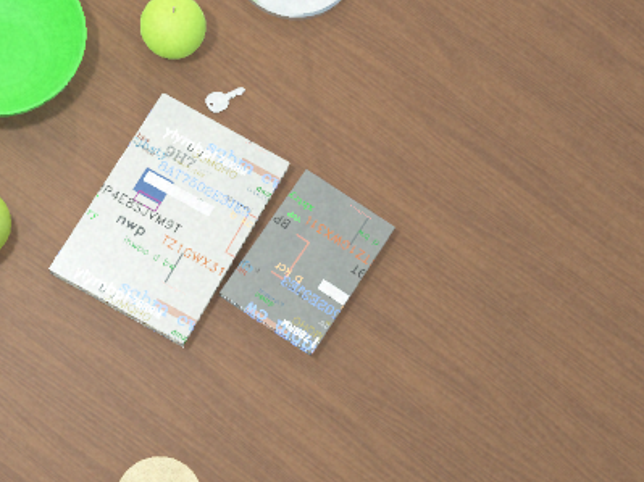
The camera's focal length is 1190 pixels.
What's the camera's distance to the book at pixel column 170, row 220?
(1) 2.6 m (2) 10.3 m (3) 5.2 m (4) 1.3 m
Answer: (4)
Quick check: how far is the book at pixel column 170, row 220 from the spot at column 181, row 34 in m?
Answer: 0.2 m.
Estimate the distance from the camera to the spot at column 28, row 4.
(1) 0.9 m (2) 2.0 m (3) 2.9 m (4) 1.4 m
Answer: (4)
Estimate how far the spot at column 197, row 39 lies from the spot at column 28, row 4 in the physical scene.
(1) 0.2 m (2) 0.1 m
Answer: (1)
At what distance from the camera does the spot at column 291, row 231 appear?
(1) 0.7 m (2) 2.6 m (3) 1.3 m (4) 0.4 m
Answer: (3)
Give the depth of the spot at column 102, row 234 relative to the camera.
(1) 3.2 m (2) 2.0 m (3) 0.8 m (4) 1.3 m
Answer: (4)
